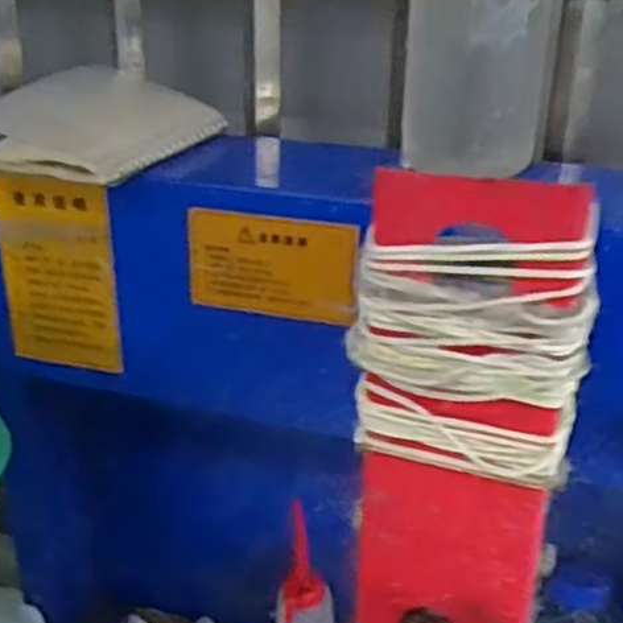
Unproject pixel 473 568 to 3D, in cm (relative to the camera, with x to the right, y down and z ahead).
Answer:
(5.3, 8.5, 27.8)

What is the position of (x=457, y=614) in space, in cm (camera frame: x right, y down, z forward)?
(5.0, 10.3, 28.8)

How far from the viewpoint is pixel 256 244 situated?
47.2cm

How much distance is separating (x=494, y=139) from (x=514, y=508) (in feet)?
0.818

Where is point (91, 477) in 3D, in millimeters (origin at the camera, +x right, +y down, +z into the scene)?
(-177, 133, 666)

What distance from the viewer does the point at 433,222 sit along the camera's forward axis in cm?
23.4

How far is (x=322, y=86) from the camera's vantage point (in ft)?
2.129

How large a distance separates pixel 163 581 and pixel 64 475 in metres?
0.144

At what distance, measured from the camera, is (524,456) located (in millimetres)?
251

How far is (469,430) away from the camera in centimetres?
25.5

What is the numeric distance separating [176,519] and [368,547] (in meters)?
0.462

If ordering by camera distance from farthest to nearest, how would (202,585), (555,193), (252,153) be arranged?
1. (202,585)
2. (252,153)
3. (555,193)

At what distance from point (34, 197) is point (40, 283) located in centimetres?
5.8

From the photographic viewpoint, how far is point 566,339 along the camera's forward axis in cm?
23.5

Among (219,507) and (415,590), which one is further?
(219,507)

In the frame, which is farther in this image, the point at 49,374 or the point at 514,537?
the point at 49,374

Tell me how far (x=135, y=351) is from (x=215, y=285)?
81 mm

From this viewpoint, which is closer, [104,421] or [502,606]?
[502,606]

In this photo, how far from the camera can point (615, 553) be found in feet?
1.995

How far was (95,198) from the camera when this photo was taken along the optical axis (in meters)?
0.490

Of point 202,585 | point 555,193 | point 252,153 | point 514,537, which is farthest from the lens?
point 202,585

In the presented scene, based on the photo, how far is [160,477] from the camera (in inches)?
27.84

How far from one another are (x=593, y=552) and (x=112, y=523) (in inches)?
14.73
